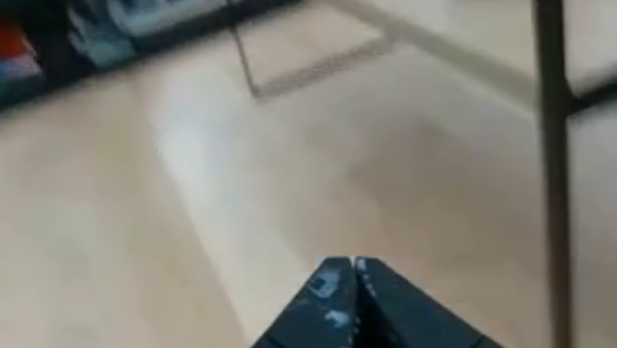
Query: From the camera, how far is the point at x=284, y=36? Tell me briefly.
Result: Roughly 69.2 centimetres.
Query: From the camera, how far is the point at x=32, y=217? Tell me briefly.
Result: Roughly 48.4 centimetres.
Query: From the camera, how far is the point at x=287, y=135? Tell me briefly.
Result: Roughly 50.1 centimetres.
